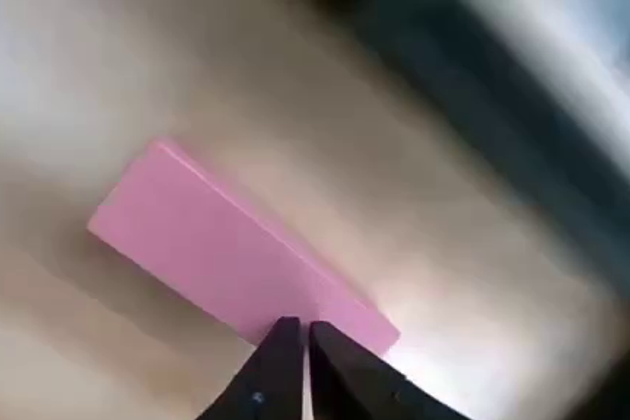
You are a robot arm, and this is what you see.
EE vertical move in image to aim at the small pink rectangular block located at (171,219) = up
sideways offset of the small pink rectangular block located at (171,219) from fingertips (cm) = 3.2 to the left
